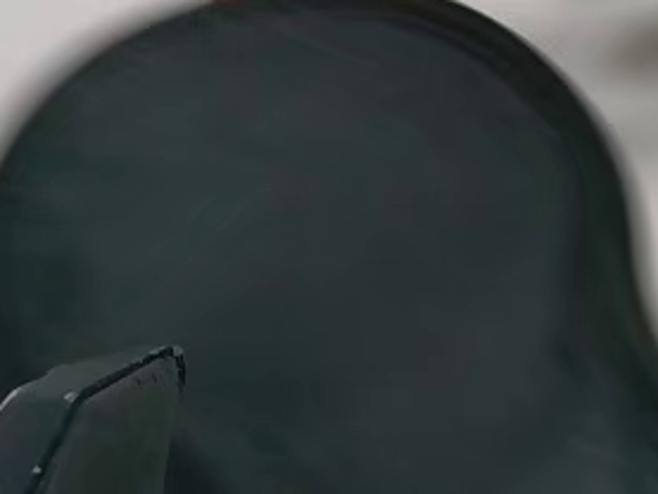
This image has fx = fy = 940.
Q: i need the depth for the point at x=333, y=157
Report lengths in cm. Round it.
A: 26 cm
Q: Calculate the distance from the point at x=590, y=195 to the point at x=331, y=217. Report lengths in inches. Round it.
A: 3 in
